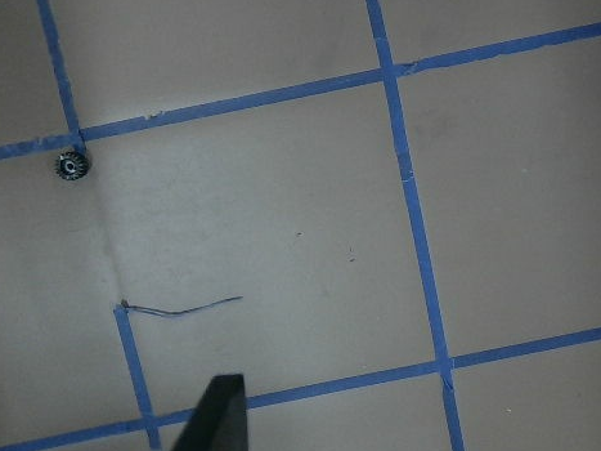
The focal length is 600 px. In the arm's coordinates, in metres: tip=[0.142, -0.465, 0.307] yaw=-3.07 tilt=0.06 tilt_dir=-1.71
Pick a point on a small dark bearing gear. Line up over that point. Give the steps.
Small dark bearing gear: pixel (72, 165)
Where the gripper would land: (391, 221)
Gap right in the image ≈ -0.244 m
Gap up in the image ≈ 0.052 m
Image right, in the arm's axes = (cos(yaw), sin(yaw)) = (cos(-3.07), sin(-3.07)) = (-0.997, -0.072)
Image up, in the arm's axes = (-sin(yaw), cos(yaw)) = (0.072, -0.997)
Move = gap right × image right + gap up × image up = -0.244 × (-0.997, -0.072) + 0.052 × (0.072, -0.997) = (0.247, -0.034) m
Goal = tip + move = (0.142, -0.465) + (0.247, -0.034) = (0.389, -0.499) m
Length of the move = √(0.247² + (-0.034)²) = 0.249 m
Lined up before the move (within 0.02 m)? 0.249 ≥ 0.02, so no
